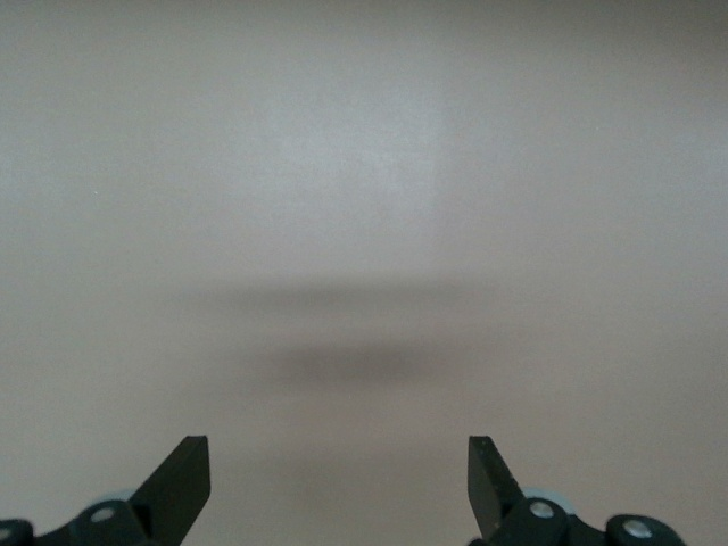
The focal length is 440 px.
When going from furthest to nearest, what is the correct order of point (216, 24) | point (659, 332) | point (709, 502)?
point (709, 502), point (659, 332), point (216, 24)

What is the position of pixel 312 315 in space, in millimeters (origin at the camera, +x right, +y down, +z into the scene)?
(-65, 44, 518)

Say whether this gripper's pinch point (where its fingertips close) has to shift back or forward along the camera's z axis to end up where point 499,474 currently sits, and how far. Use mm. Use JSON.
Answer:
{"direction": "back", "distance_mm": 43}

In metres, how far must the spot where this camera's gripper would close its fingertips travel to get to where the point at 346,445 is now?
0.404

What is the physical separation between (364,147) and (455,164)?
0.343 ft

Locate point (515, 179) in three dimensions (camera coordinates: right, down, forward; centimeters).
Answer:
(16.9, -11.3, 50.2)

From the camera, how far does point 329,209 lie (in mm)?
501

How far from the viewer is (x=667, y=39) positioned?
0.484 meters

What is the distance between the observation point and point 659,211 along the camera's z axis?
0.512m

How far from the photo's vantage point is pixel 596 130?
49.7 centimetres

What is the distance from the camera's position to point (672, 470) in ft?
1.834

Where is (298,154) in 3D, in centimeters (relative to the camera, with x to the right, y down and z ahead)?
(-7.7, -13.8, 49.2)

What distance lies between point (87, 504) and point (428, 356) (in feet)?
1.512

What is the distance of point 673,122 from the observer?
49.8cm

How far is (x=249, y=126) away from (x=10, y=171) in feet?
0.886

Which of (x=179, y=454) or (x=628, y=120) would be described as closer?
(x=179, y=454)

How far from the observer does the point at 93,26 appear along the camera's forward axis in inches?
18.35

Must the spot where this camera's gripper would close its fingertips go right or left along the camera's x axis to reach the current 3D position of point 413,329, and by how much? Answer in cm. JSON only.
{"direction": "right", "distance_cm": 6.5}

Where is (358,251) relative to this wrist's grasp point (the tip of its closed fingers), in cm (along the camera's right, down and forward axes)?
(0.0, -9.2, 34.5)

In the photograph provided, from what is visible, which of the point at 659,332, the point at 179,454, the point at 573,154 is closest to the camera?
the point at 179,454

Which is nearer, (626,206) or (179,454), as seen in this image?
(179,454)

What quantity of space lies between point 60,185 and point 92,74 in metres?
0.127

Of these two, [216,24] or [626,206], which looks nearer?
[216,24]

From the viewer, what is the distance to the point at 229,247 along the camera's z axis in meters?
0.504

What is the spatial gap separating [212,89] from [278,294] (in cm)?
23.7

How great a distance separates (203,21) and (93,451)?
516 mm

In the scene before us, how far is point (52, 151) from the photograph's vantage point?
483mm
